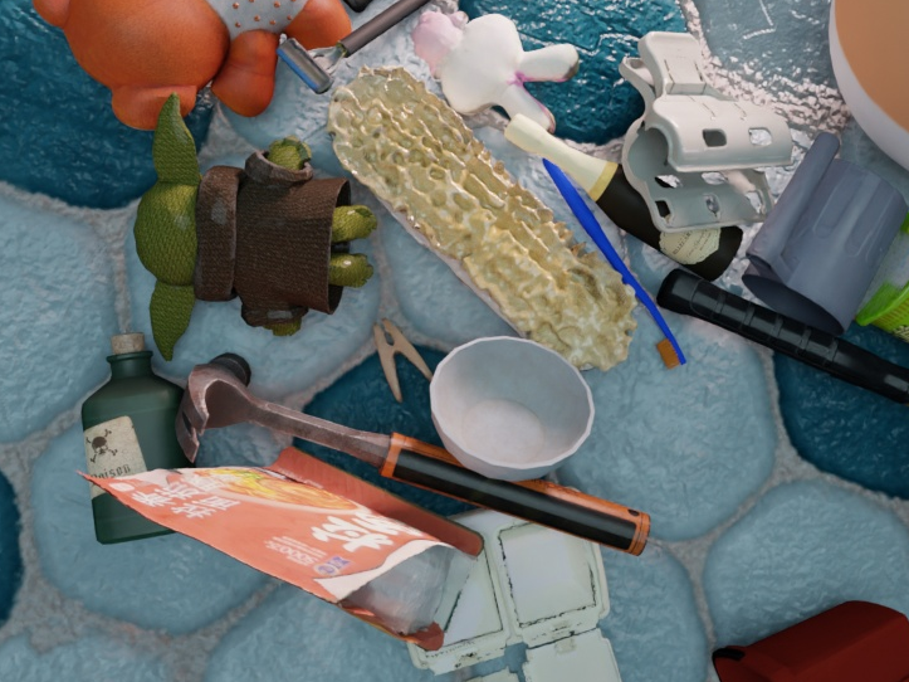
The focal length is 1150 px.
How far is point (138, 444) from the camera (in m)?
0.72
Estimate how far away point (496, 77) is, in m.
0.81
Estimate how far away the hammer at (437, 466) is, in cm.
74.3
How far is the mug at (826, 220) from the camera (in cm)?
81.7
